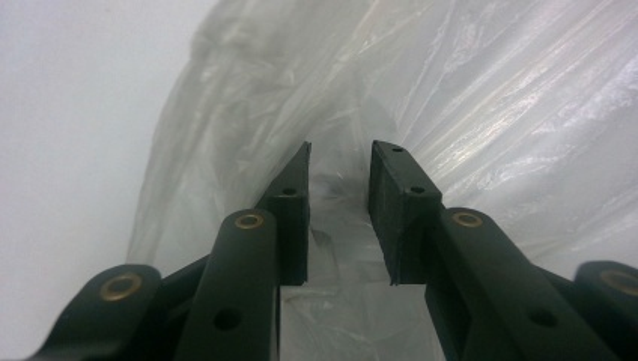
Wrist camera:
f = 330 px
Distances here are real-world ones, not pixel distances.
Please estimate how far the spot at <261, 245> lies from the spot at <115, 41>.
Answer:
I'd say 122 millimeters.
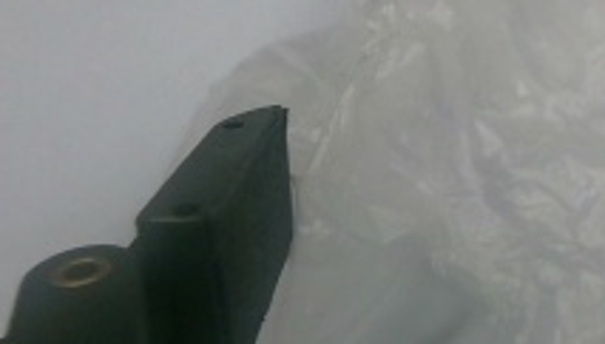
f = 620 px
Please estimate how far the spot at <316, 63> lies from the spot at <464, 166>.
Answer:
I'd say 55 millimeters.
